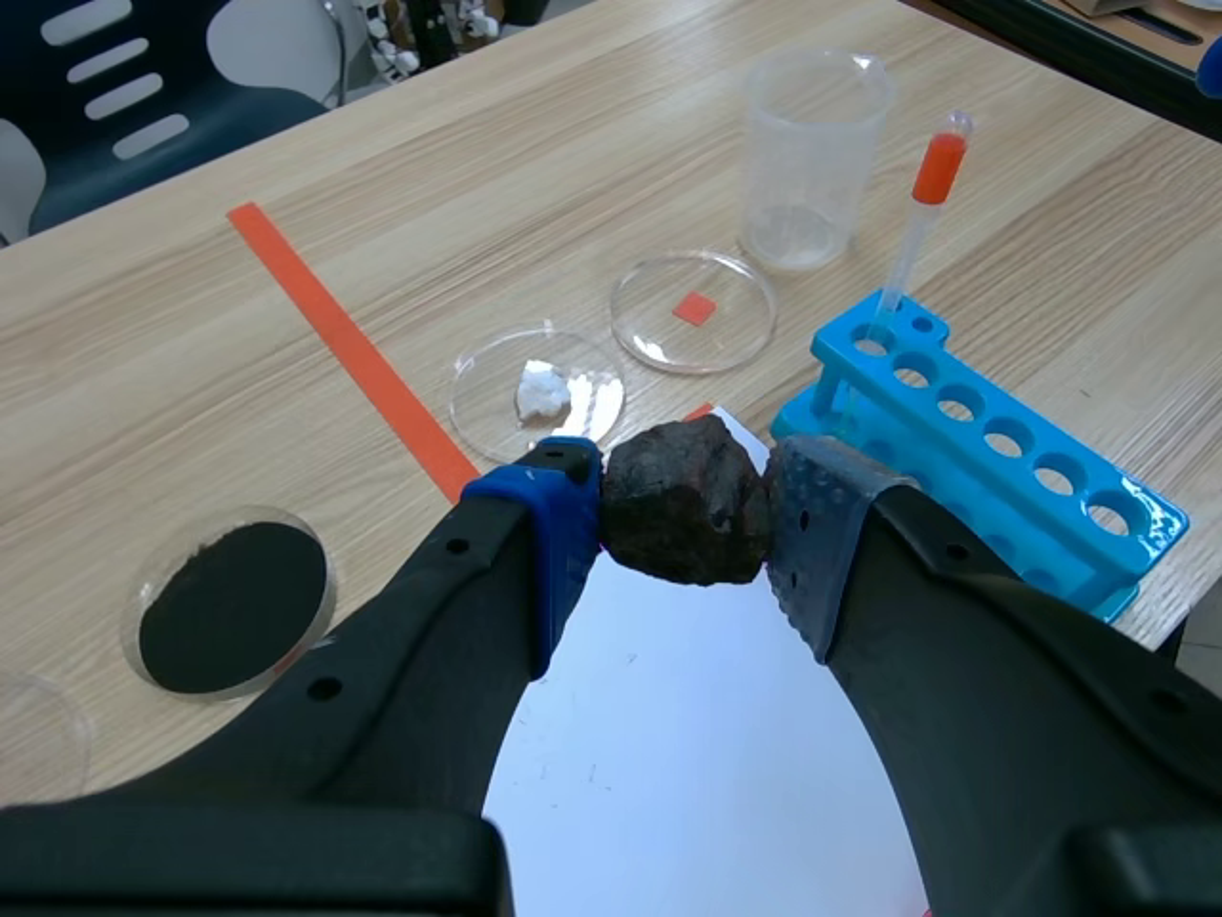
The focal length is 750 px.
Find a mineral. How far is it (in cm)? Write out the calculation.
Location: (686, 493)
Edges: (602, 500), (766, 500)
Apparent size = 766 − 602 = 164 px
True size ≈ 3.0 cm
Distance = focal length × true size ÷ apparent size = 750 × 3.0 ÷ 164 = 13.7 cm
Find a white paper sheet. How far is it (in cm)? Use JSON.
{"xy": [707, 767], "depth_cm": 28.8}
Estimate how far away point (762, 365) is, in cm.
40.1
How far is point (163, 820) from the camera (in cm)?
5.1
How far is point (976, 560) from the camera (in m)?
0.10
